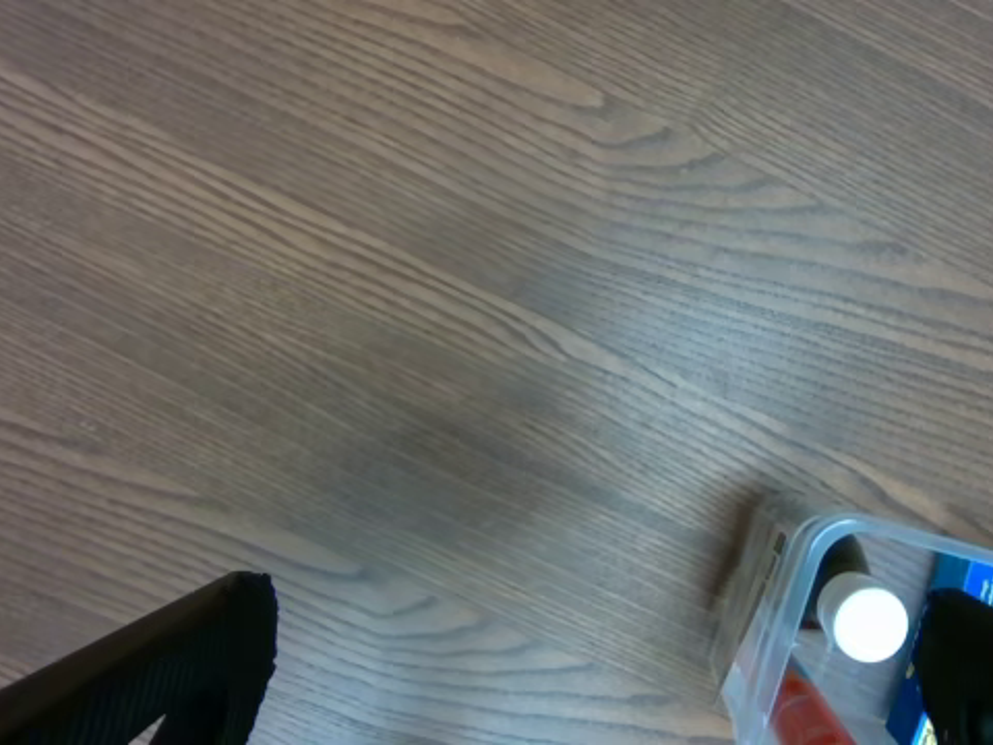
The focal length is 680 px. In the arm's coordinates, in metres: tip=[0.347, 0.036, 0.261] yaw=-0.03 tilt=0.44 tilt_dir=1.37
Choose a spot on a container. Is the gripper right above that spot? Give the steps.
Container: pixel (768, 599)
Where the gripper would land: (551, 427)
Offset right in the image ≈ 0.092 m
Offset up in the image ≈ -0.066 m
Image right, in the arm's axes = (cos(yaw), sin(yaw)) = (cos(-0.03), sin(-0.03)) = (1.000, -0.030)
Image up, in the arm's axes = (-sin(yaw), cos(yaw)) = (0.030, 1.000)
Move = offset right × image right + offset up × image up = 0.092 × (1.000, -0.030) + (-0.066) × (0.030, 1.000) = (0.090, -0.069) m
Target = tip + move = (0.347, 0.036) + (0.090, -0.069) = (0.437, -0.033) m
Distance to move = √(0.090² + (-0.069)²) = 0.113 m
Lined up (within 0.02 m)? 0.113 ≥ 0.02, so no
